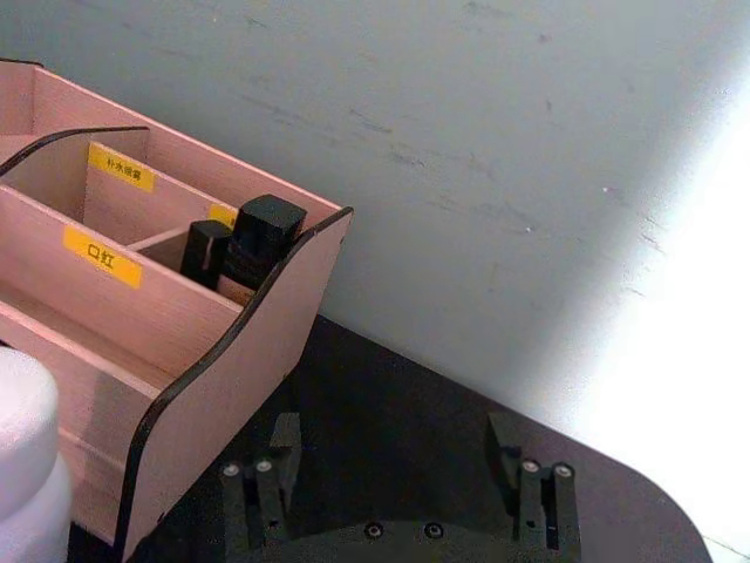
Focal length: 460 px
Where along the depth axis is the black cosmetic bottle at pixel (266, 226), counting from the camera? about 22.9 cm
